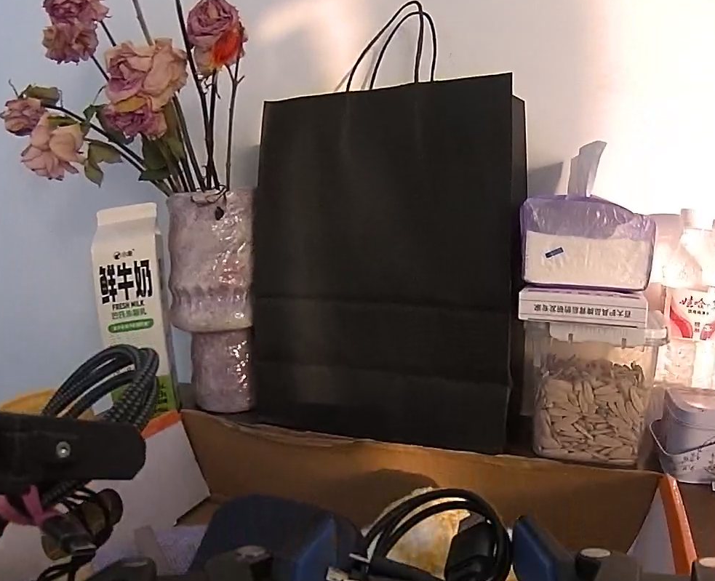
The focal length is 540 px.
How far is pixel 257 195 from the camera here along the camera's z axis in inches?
20.95

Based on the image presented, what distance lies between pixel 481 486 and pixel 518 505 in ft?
0.08

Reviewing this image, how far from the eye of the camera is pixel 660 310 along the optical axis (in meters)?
0.45

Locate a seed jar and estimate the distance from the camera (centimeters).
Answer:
(590, 407), 40.8 centimeters

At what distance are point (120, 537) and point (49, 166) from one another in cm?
38.8

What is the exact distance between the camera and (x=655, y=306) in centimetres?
44.6

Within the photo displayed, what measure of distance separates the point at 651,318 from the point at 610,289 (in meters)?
0.05

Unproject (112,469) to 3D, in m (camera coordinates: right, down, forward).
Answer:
(-0.079, 0.052, 0.152)

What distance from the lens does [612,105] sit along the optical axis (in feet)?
1.58

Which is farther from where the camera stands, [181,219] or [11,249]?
[11,249]

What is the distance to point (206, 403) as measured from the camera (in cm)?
58.4

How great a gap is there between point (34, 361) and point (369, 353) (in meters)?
0.77

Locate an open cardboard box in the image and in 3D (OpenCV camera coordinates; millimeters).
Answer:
(423, 458), at (37, 96, 297)

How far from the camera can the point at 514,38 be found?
0.51 metres

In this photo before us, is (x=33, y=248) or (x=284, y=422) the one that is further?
(x=33, y=248)

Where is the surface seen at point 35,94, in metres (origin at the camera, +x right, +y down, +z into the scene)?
(-0.410, -0.268, 0.569)

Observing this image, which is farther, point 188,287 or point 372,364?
point 188,287

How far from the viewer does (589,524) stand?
0.26 m

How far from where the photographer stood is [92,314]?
0.81m
